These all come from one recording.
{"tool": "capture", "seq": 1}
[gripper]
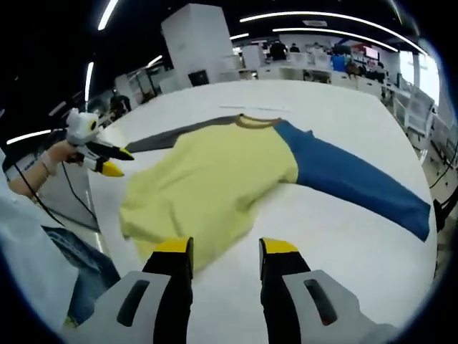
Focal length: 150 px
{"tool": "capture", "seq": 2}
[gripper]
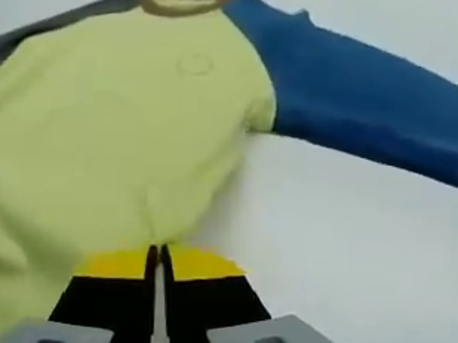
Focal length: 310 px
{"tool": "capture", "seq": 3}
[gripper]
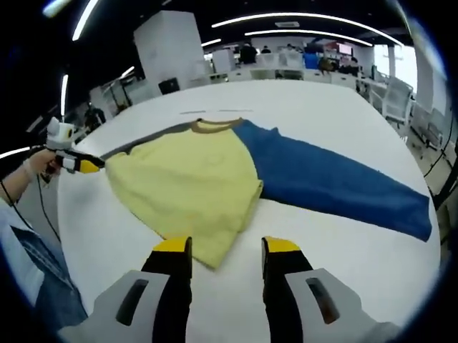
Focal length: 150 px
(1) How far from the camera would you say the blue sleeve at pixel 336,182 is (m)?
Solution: 0.155 m
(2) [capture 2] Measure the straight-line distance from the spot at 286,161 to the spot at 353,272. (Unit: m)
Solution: 0.084 m
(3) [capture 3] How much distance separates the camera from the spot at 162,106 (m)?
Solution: 0.777 m
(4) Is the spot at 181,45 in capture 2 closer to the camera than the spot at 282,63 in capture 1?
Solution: yes
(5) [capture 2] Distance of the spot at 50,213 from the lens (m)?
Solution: 0.173 m
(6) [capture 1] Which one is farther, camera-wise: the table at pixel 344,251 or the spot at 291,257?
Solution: the table at pixel 344,251
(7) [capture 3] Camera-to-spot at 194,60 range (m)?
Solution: 2.514 m
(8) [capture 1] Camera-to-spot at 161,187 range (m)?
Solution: 0.278 m
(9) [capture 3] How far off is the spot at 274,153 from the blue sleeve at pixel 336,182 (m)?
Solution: 0.104 m
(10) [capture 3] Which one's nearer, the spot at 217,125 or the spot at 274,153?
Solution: the spot at 274,153
